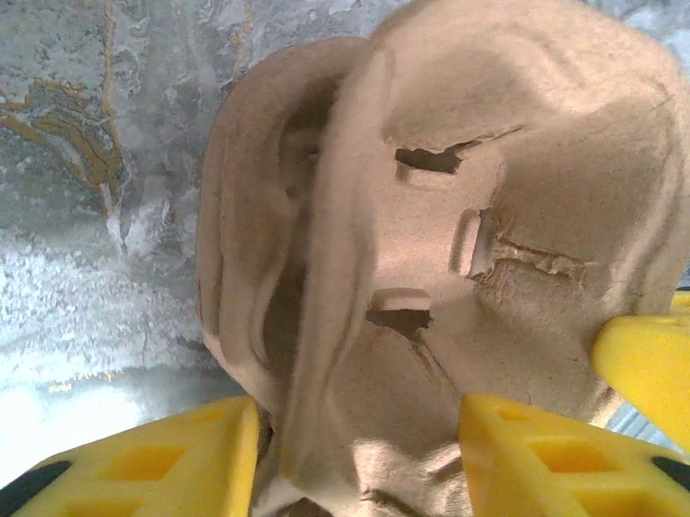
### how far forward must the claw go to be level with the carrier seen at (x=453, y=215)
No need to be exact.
0.06 m more.

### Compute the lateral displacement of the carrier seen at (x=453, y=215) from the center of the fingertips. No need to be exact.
0.03 m right, roughly.

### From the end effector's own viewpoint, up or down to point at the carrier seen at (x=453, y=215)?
I'd say up.

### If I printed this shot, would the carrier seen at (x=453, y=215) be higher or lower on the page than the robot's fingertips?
The carrier seen at (x=453, y=215) is higher in the shot.

